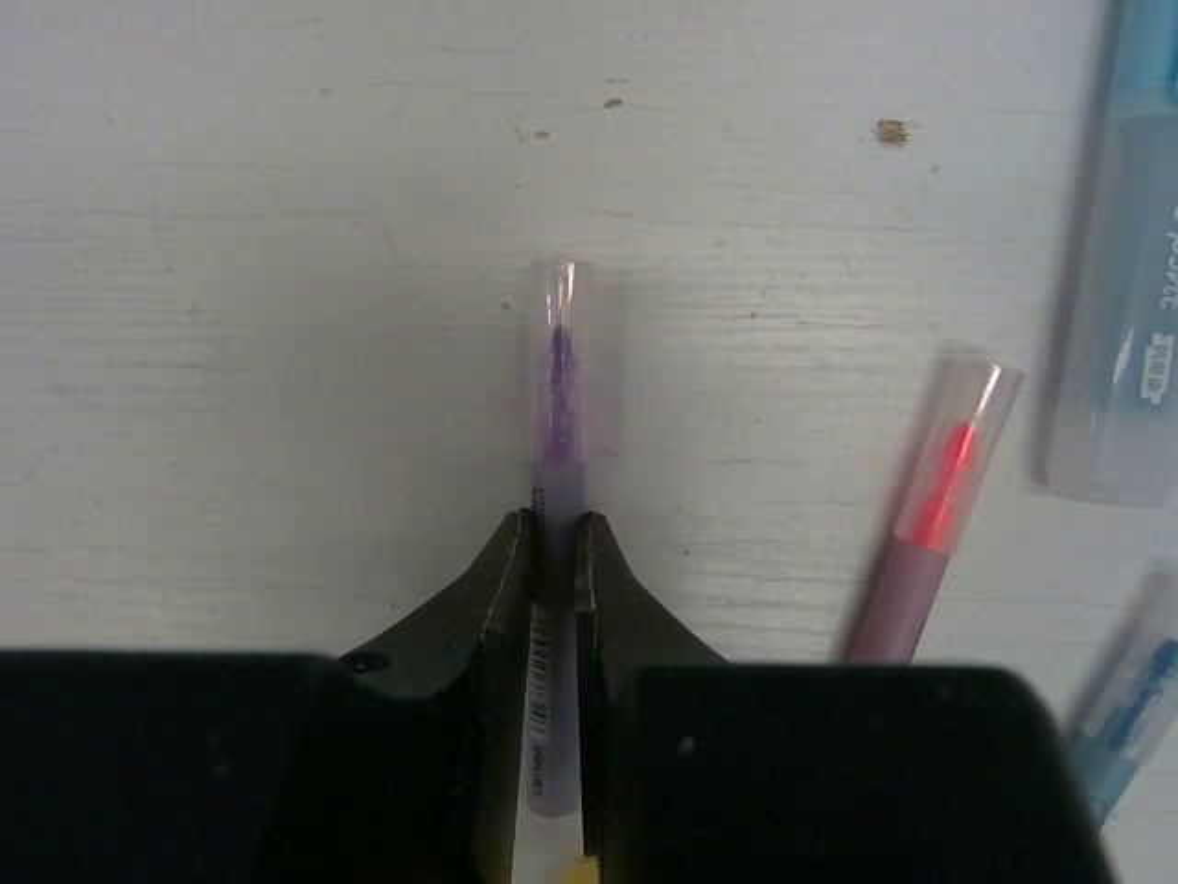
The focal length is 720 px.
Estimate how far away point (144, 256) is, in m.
0.146
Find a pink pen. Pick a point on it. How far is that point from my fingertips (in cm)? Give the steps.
Where the fingertips would meet: at (559, 533), depth ≈ 14.9 cm
Pink pen: at (980, 395), depth ≈ 14.4 cm
Ahead = object depth - fingertip depth = 14.4 - 14.9 = -0.5 cm
Right of the fingertips ≈ 8.5 cm
Down from the fingertips ≈ -2.8 cm
Total distance = √(ahead² + right² + down²) = √((-0.5)² + 8.5² + (-2.8)²) = 9.0 cm
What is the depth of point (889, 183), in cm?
14.3
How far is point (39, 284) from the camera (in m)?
0.147
